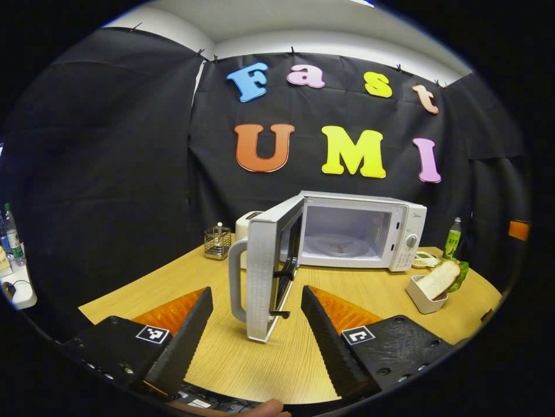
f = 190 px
Input: For my depth test, please say which of the point at (282, 130) and the point at (177, 312) is the farther object.
Output: The point at (282, 130)
Input: What depth does the camera see the point at (326, 316) at in m?
Output: Around 0.094 m
Input: How far away from the viewer does the point at (155, 113) sit in m?
Output: Around 0.626 m
Input: The point at (230, 325) is how far from the point at (326, 316) in m?
Output: Around 0.263 m
Input: depth of the point at (278, 149)
I need it in m.
Output: Around 0.870 m
